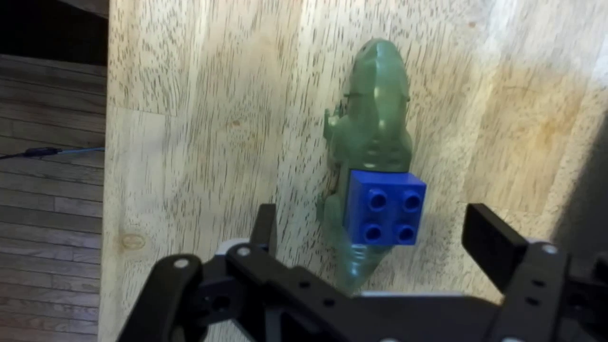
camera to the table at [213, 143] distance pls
22.0 centimetres
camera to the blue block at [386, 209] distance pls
16.5 centimetres
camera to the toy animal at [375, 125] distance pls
17.3 centimetres
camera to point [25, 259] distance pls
118.0 centimetres
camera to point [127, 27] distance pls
20.0 centimetres
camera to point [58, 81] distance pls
103.6 centimetres
